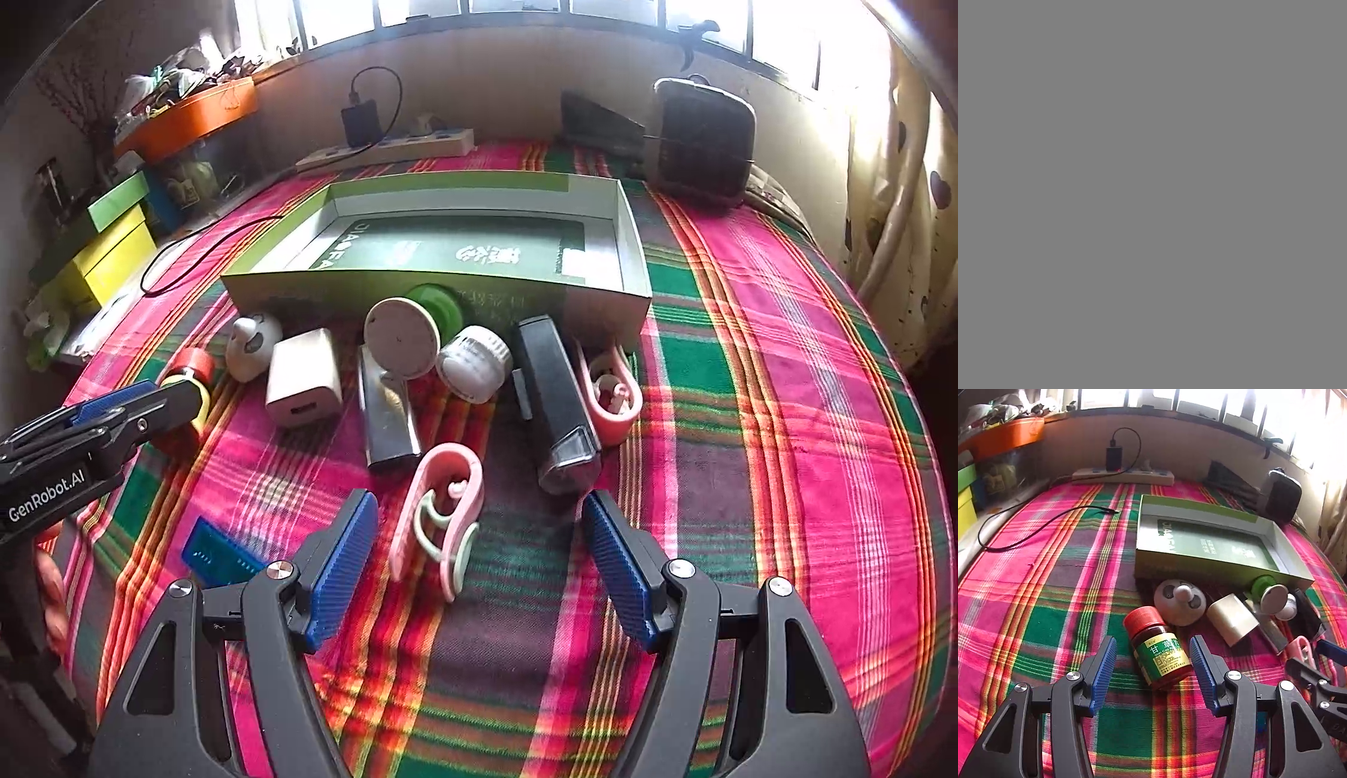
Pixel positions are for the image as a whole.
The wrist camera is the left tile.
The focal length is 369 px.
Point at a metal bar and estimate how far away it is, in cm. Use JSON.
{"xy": [390, 419], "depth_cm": 14.2}
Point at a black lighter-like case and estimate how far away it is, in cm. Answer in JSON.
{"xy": [557, 401], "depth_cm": 12.1}
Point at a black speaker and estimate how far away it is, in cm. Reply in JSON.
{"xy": [701, 138], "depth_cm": 23.8}
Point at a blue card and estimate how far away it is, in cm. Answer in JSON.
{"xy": [216, 557], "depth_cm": 10.4}
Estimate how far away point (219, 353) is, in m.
0.193
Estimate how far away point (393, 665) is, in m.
0.094
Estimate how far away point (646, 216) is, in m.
0.265
